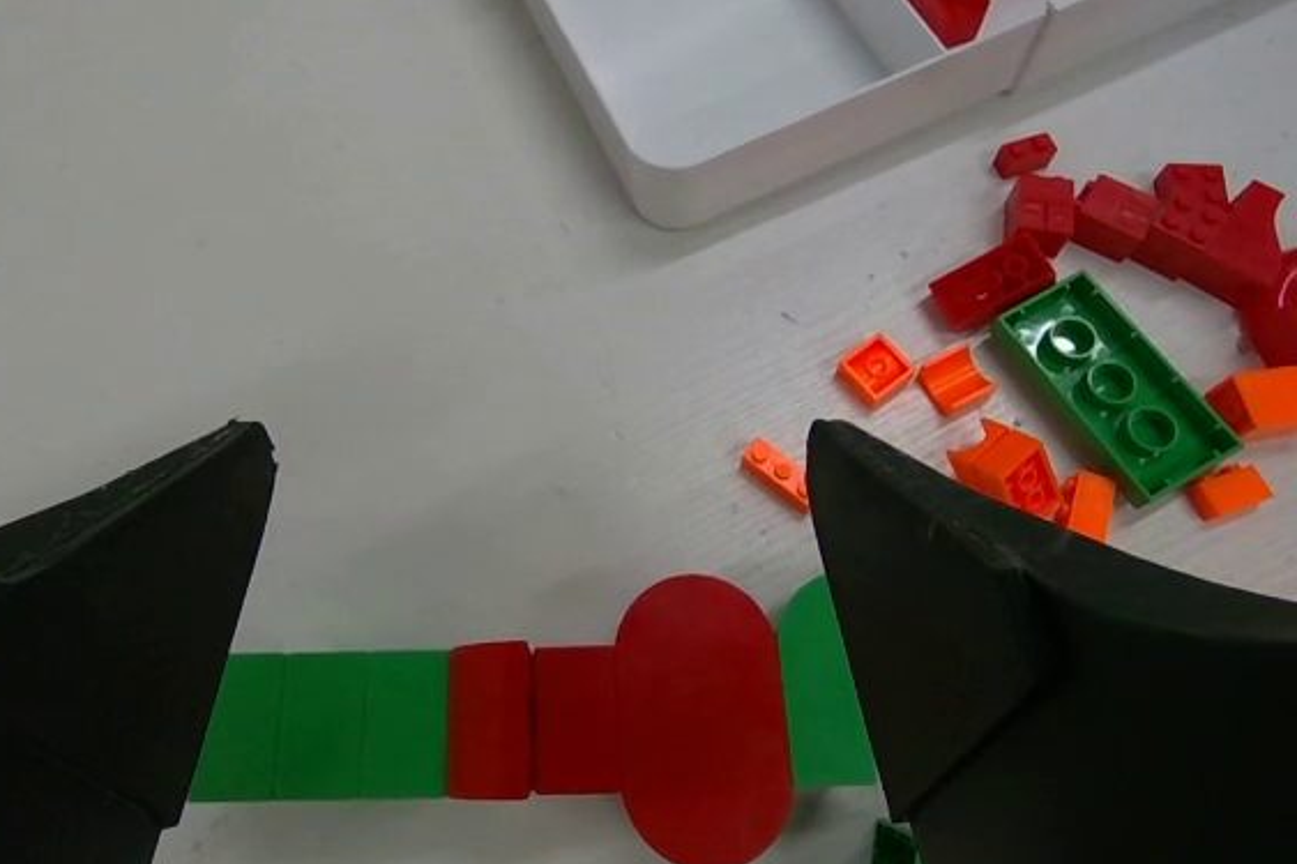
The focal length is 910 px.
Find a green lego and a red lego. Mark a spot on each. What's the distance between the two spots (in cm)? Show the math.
Green lego: pixel (1074, 342), depth: about 26.4 cm
Red lego: pixel (982, 289), depth: about 27.2 cm
Offset in the image plane: about 2.9 cm
Depth offset = 27.2 - 26.4 = 0.8 cm
Straight-line distance = sqrt(offset in the image plane^2 + depth offset^2) = sqrt(2.9^2 + 0.8^2) = 3.0 cm
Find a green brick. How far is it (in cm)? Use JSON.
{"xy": [828, 733], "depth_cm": 20.3}
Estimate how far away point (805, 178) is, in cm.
30.4
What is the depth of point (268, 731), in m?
0.20
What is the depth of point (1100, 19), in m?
0.28
